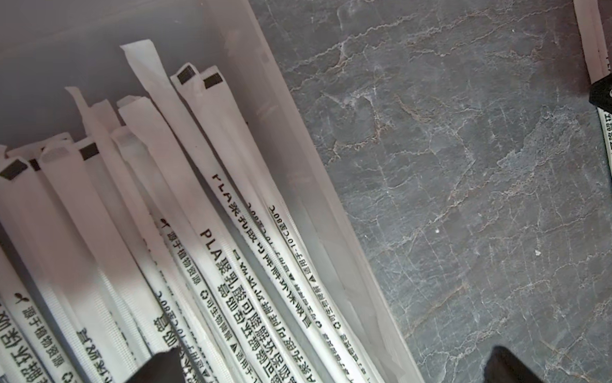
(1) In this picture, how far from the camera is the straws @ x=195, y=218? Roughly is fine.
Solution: 0.18 m
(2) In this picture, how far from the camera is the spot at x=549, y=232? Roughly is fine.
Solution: 0.26 m
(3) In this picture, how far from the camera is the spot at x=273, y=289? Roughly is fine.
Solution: 0.20 m
